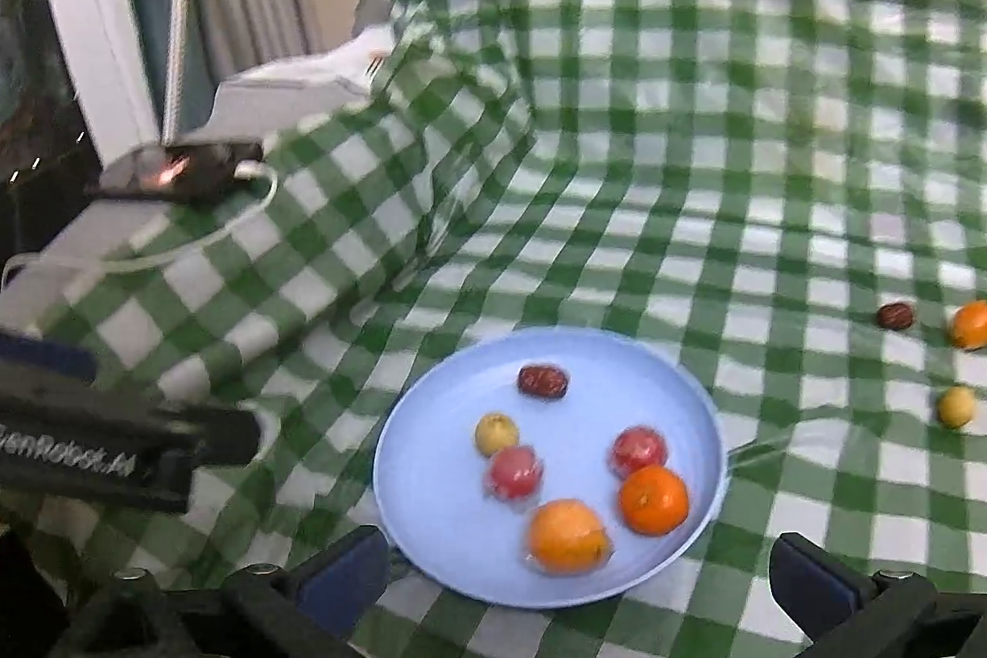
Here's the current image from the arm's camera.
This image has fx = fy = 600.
1. Test: the light blue plate width greater than 9.6 cm? (Y/N)
Y
2. gripper aperture needed for the orange located at (654, 495) (centimeters)? Digits only.
3.6
3. Compute the depth of the yellow-green fruit located at (497, 430) in camera coordinates. Measure in centimeters. Digits only.
34.7
